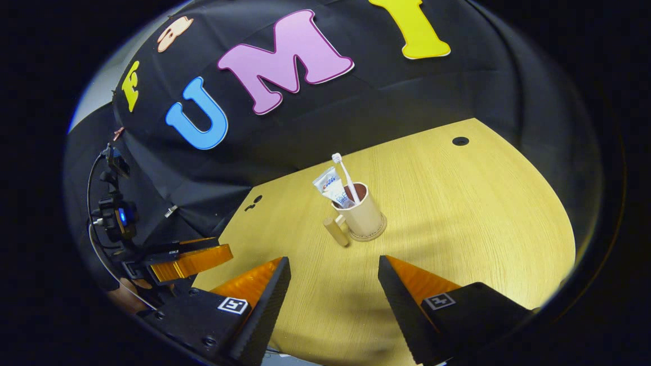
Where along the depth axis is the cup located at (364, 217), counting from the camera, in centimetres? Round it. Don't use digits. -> Thirty-three centimetres.
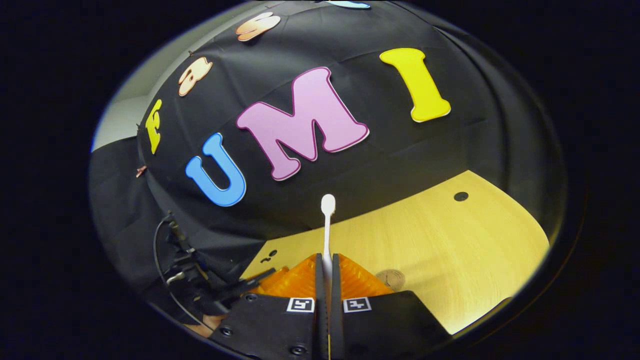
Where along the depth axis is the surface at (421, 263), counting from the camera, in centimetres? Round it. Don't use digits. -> Twenty-nine centimetres.
